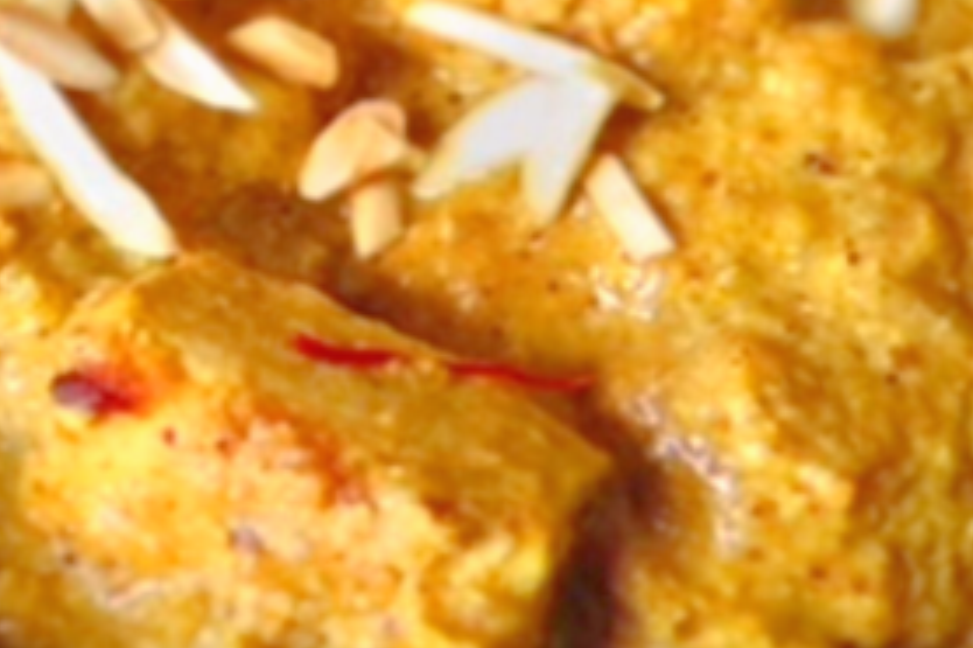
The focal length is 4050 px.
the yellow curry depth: 25.7 centimeters.
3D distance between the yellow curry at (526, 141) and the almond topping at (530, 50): 0.7 centimeters.
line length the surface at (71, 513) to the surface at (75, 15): 3.7 centimeters.
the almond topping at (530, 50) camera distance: 26.1 centimeters.
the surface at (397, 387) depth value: 24.1 centimeters.
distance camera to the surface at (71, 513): 24.1 centimeters.
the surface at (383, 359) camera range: 24.3 centimeters.
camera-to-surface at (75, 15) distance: 26.3 centimeters.
